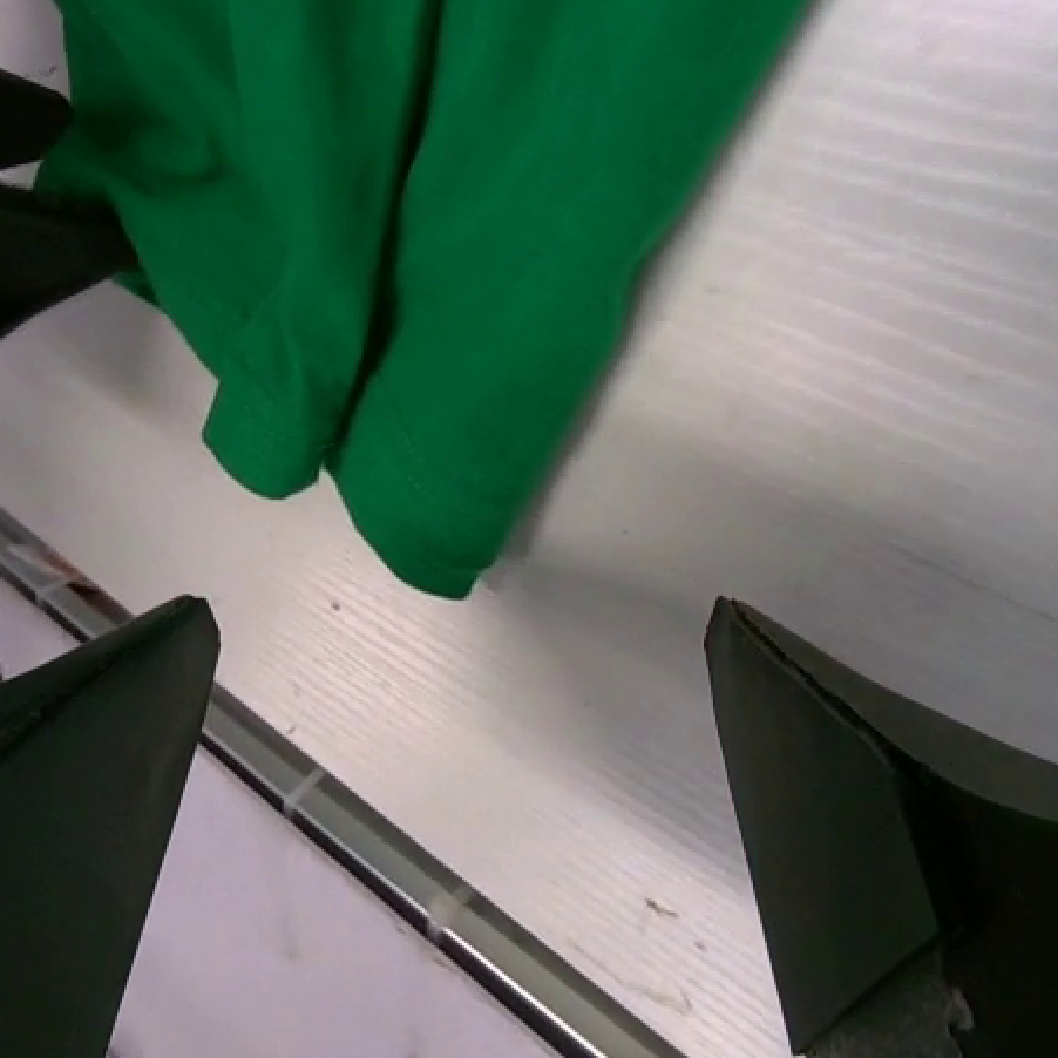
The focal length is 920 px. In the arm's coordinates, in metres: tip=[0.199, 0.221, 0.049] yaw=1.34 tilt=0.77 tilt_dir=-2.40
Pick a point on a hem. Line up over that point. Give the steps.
Hem: pixel (407, 177)
Spot straight below the gripper: (599, 526)
Gap right in the image ≈ -0.038 m
Gap up in the image ≈ 0.062 m
Image right, in the arm's axes = (cos(yaw), sin(yaw)) = (cos(1.34), sin(1.34)) = (0.229, 0.973)
Image up, in the arm's axes = (-sin(yaw), cos(yaw)) = (-0.973, 0.229)
Move = gap right · image right + gap up · image up = -0.038 · (0.229, 0.973) + 0.062 · (-0.973, 0.229) = (-0.069, -0.023) m
Goal = tip + move = (0.199, 0.221) + (-0.069, -0.023) = (0.130, 0.198) m
Distance to move = √((-0.069)² + (-0.023)²) = 0.073 m
Lined up to begin with (within 0.02 m)? 0.073 ≥ 0.02, so no
